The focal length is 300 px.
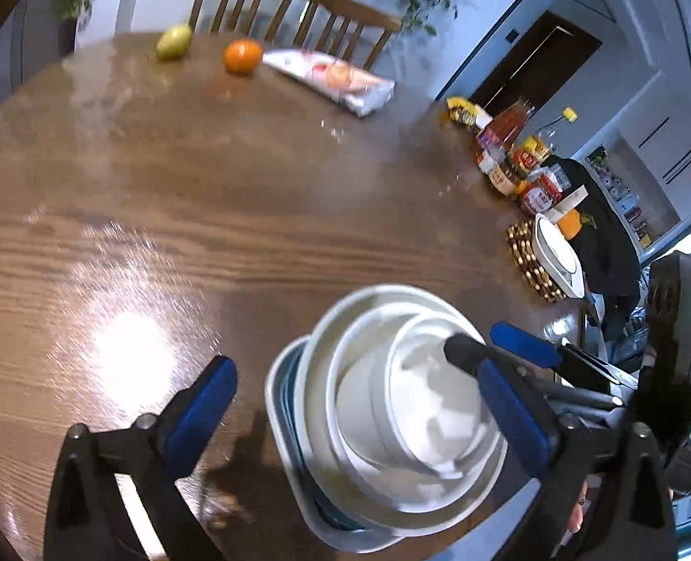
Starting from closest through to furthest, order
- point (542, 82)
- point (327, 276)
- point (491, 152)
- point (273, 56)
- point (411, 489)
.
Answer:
point (411, 489) < point (327, 276) < point (273, 56) < point (491, 152) < point (542, 82)

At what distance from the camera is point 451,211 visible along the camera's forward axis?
382 mm

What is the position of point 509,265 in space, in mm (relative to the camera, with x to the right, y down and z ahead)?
(242, -21, 387)

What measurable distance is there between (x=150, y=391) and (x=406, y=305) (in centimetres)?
16.3

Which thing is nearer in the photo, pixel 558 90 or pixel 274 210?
pixel 274 210

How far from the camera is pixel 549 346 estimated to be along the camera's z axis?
16.4 centimetres

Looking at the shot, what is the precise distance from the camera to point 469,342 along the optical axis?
0.14 meters

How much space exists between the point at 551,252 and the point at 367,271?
323 millimetres

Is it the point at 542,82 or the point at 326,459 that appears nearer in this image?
the point at 326,459

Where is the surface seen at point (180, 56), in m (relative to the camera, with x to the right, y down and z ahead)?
(-0.278, -0.364, 0.317)

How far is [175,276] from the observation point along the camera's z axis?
181mm

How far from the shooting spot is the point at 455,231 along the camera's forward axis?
35.9cm

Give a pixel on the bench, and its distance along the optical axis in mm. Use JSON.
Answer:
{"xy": [216, 211], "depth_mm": 221}

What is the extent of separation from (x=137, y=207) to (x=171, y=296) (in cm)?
8.8

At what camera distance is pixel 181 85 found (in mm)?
282

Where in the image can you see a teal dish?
[290, 393]

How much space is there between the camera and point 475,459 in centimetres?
11.7

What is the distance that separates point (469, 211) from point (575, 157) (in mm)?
2633

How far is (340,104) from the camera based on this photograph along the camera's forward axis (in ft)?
1.34
